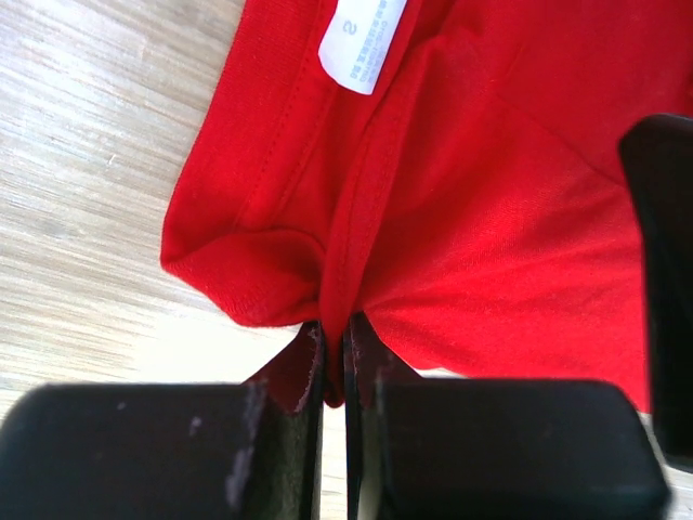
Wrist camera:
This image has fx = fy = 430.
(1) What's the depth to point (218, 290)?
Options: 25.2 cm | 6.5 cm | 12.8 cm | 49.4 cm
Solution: 12.8 cm
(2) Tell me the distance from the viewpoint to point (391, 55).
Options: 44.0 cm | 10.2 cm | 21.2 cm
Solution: 10.2 cm
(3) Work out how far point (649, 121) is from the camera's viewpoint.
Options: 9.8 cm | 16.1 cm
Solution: 9.8 cm
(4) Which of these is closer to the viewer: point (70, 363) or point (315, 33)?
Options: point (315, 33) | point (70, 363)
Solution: point (315, 33)
